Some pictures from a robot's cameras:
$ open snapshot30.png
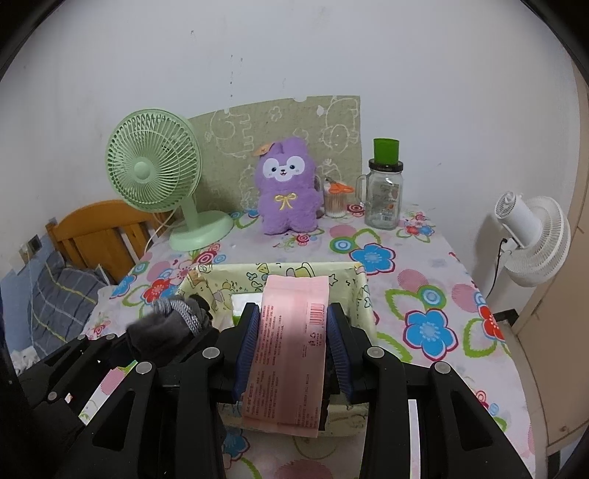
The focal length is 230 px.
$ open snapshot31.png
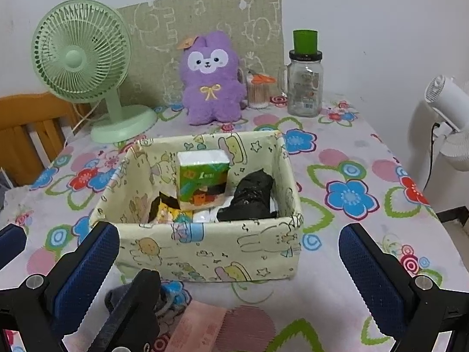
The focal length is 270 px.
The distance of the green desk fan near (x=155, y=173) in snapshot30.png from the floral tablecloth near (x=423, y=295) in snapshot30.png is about 492 mm.
